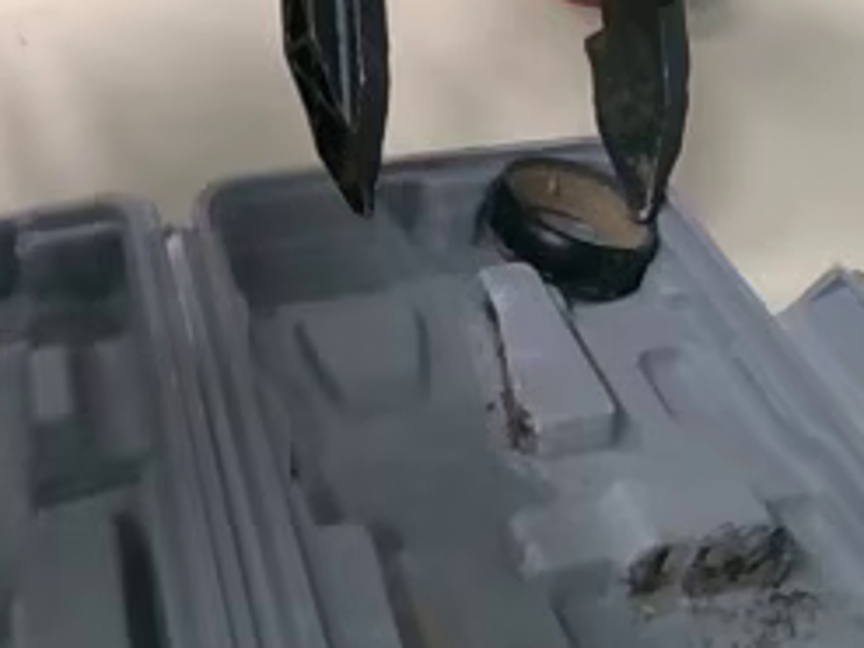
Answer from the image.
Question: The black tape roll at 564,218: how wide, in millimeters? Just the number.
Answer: 43

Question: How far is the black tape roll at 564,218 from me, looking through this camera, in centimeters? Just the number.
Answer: 32

